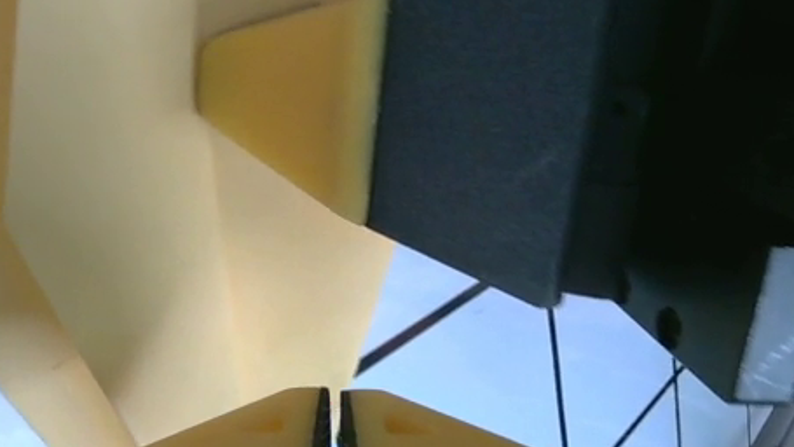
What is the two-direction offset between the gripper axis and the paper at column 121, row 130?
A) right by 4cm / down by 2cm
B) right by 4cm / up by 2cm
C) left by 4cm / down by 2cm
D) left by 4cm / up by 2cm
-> D
